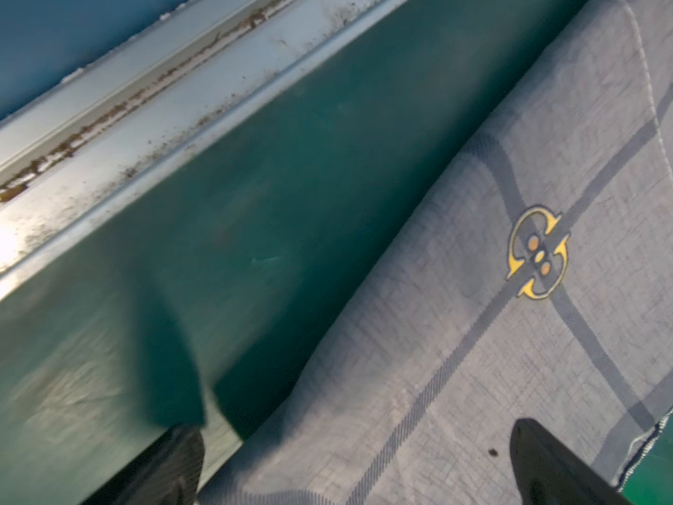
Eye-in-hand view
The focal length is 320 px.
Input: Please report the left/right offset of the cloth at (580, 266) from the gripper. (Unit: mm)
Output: right 93
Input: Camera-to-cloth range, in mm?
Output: 135
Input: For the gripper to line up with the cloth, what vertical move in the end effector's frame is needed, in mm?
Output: up 13
